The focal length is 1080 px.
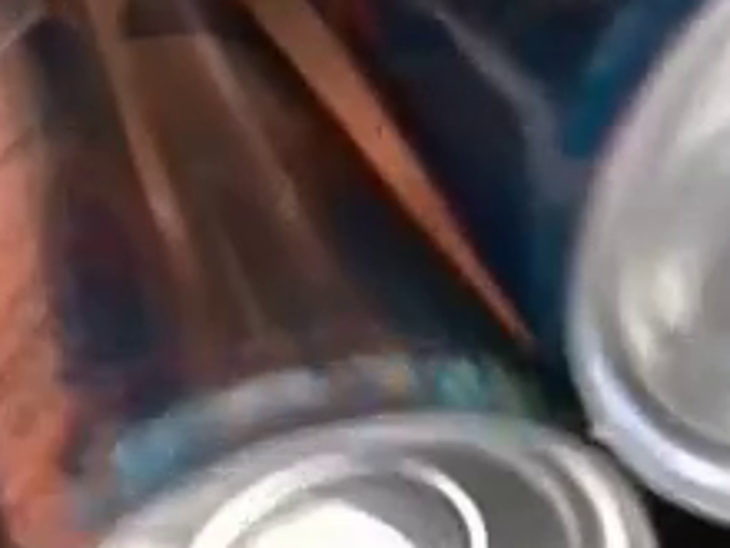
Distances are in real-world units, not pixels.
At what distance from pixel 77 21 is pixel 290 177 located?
1.75 inches

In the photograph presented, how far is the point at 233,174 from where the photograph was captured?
92 mm

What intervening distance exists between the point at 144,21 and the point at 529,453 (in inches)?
2.76

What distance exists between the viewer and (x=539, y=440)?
0.242 ft

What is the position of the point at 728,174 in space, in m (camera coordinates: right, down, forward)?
(0.020, -0.006, 0.066)

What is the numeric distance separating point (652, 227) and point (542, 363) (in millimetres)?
14

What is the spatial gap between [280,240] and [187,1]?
5.3cm

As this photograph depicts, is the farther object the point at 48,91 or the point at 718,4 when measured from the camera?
the point at 48,91

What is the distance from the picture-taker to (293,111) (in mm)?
106

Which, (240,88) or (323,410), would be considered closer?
(323,410)

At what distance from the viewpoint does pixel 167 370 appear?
0.074m

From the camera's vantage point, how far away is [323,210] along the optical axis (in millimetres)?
89

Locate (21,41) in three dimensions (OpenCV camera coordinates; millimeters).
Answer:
(-41, -28, 123)

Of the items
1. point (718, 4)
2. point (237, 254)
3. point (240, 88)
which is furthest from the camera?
point (240, 88)

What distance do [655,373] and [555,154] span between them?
1.5 cm

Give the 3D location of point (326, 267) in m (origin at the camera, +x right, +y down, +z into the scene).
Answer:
(-0.003, 0.000, 0.081)

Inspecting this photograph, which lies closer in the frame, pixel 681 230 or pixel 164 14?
pixel 681 230

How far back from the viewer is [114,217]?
0.293 feet

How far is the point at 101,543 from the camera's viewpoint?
68mm

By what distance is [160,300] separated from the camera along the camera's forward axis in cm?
8.0

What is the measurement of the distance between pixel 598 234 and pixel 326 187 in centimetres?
3.2

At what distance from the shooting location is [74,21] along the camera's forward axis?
122 mm

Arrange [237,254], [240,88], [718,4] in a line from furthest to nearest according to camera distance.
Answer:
[240,88]
[237,254]
[718,4]
